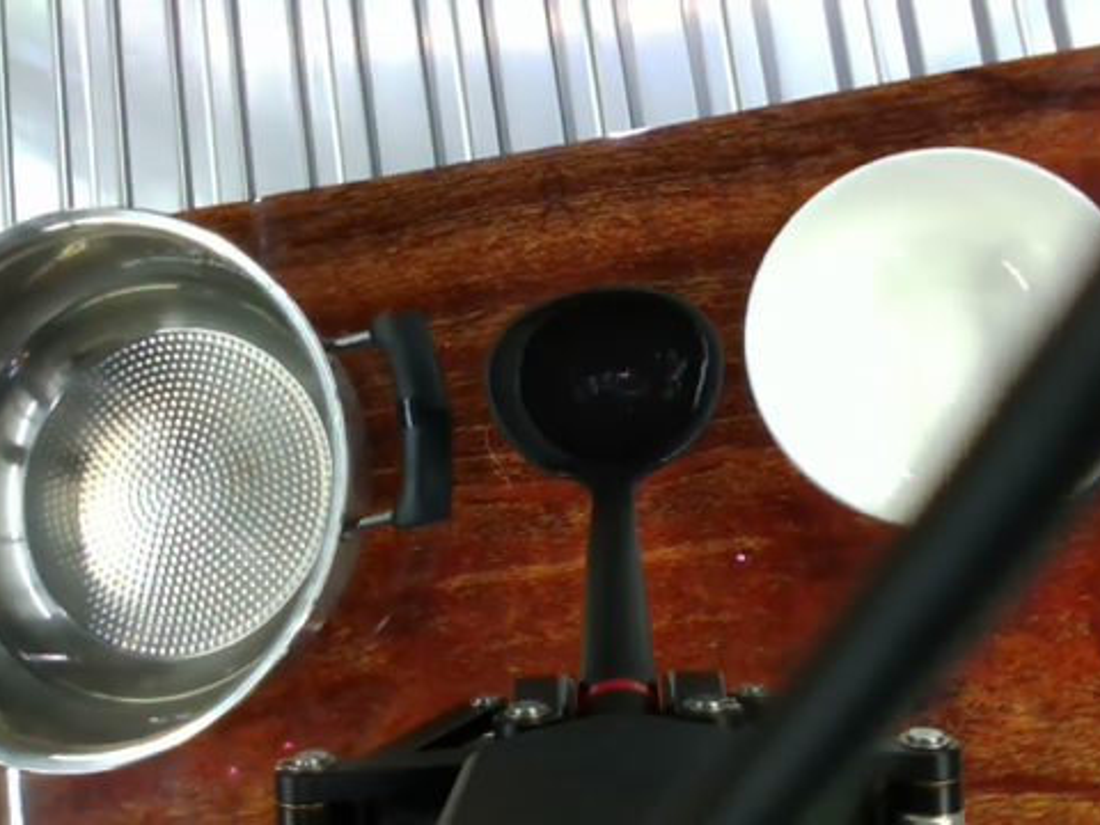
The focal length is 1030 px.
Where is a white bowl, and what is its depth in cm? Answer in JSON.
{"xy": [924, 271], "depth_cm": 55.9}
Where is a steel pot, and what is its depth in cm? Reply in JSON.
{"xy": [124, 454], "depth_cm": 61.1}
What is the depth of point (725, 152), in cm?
59.9
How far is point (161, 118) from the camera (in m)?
0.654
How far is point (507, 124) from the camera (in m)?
0.621
